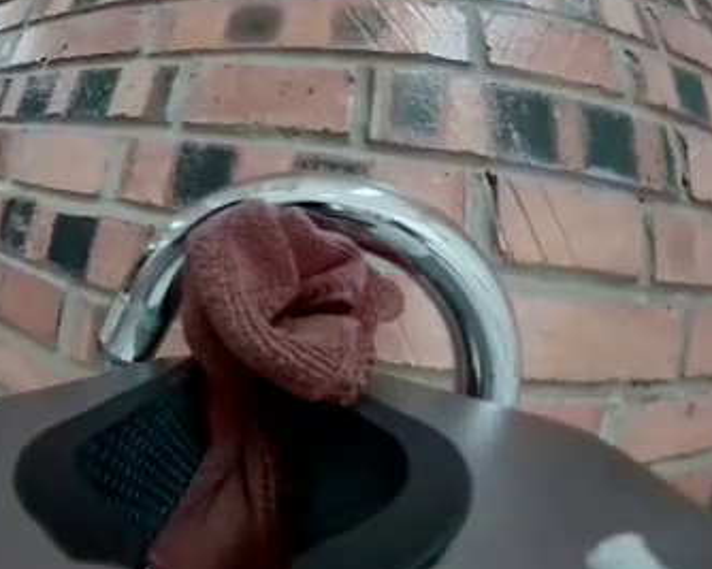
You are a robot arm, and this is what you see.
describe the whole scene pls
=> A bunched reddish-brown cloth is in the middle, against a shiny curved metal bar. Behind it is a brick wall with some dark patches. Along the bottom is a grey surface with a black, rounded recessed part, and a small white thing is at the lower right.
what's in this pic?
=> A knotted reddish-brown cloth sits by a curved chrome bar in front of a brick wall, with a grey and black surface below.
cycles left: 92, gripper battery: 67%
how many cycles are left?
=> There are 92 cycles left.
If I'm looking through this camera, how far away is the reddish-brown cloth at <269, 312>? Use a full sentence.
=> Along the camera's viewing axis, the reddish-brown cloth at <269, 312> is 77 millimetres out.
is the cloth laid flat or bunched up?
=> bunched up, looks knotted
